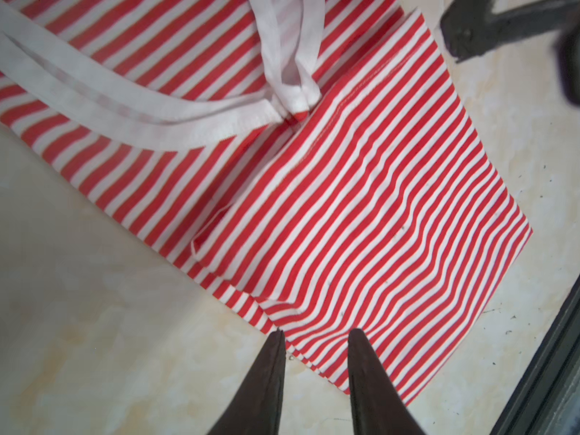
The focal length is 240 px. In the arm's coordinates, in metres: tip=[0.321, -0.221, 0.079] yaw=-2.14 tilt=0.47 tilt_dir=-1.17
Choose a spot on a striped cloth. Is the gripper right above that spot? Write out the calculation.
Striped cloth: pixel (343, 219)
Where the gripper would land: (288, 297)
Error right in the image ≈ 0.037 m
Error up in the image ≈ 0.041 m
Image right, in the arm's axes = (cos(yaw), sin(yaw)) = (cos(-2.14), sin(-2.14)) = (-0.539, -0.842)
Image up, in the arm's axes = (-sin(yaw), cos(yaw)) = (0.842, -0.539)
Move = error right · image right + error up · image up = 0.037 · (-0.539, -0.842) + 0.041 · (0.842, -0.539) = (0.015, -0.053) m
Target = tip + move = (0.321, -0.221) + (0.015, -0.053) = (0.336, -0.274) m
Length of the move = √(0.015² + (-0.053)²) = 0.055 m
Lined up (within 0.02 m)? 0.055 ≥ 0.02, so no
